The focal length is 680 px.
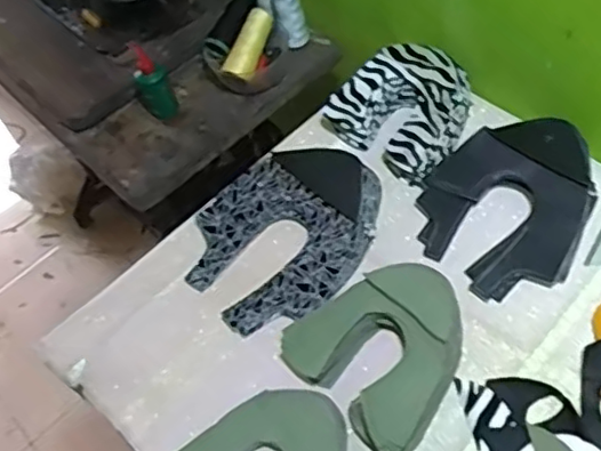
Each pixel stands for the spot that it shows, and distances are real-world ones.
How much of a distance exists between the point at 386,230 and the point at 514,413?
254 mm

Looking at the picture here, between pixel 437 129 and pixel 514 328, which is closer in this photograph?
pixel 514 328

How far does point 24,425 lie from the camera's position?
1.521m

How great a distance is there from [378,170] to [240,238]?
0.660 feet

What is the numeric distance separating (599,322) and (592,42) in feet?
0.990

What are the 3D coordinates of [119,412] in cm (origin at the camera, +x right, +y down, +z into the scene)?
(-18.7, 19.3, 75.9)

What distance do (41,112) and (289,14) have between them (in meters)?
0.425

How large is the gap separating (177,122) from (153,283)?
266mm

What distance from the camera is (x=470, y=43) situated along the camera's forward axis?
87.9cm

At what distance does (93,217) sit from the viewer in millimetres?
1798

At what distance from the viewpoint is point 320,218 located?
31.49 inches

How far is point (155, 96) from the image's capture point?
96.0 centimetres

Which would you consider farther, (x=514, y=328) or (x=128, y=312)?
(x=128, y=312)

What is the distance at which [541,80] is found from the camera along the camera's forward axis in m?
0.817

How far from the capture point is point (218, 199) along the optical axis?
0.835m

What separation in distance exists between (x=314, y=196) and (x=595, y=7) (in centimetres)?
37.6

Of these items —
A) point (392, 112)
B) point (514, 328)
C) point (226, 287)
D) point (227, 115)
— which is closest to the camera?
point (514, 328)

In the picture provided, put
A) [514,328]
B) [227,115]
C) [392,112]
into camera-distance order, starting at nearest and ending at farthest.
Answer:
[514,328] → [392,112] → [227,115]

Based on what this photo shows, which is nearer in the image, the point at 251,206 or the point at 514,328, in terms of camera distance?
the point at 514,328

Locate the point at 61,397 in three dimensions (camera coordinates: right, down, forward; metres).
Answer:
(-0.504, 0.362, 1.556)

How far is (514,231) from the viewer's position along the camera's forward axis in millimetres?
780

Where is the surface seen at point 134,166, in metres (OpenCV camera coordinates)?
(-0.224, -0.083, 0.952)

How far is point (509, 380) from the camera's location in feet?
2.270
